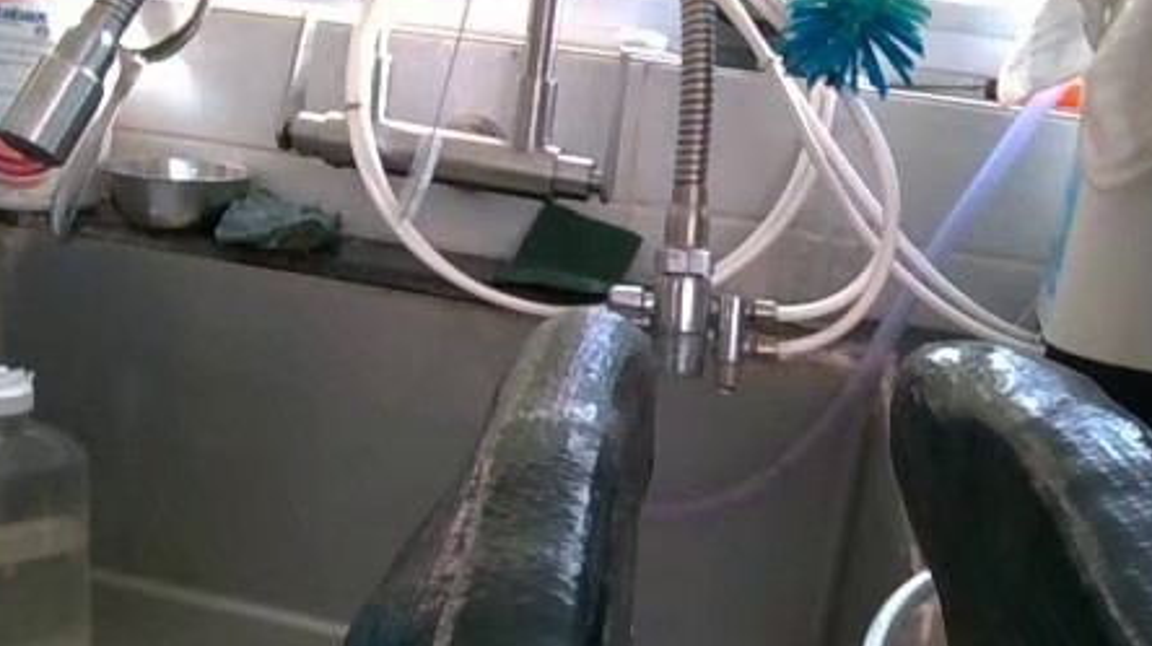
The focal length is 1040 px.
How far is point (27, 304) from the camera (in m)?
0.607
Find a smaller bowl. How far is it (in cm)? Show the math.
Location: (164, 193)
Edge pixels: (112, 193), (245, 193)
Apparent span = 245 - 112 = 133 px
Physical span ≈ 7.4 cm
Depth = focal length · physical span / apparent span = 1040 · 7.4 / 133 = 57.9 cm
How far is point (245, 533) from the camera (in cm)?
62.0
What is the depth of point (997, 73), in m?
0.602
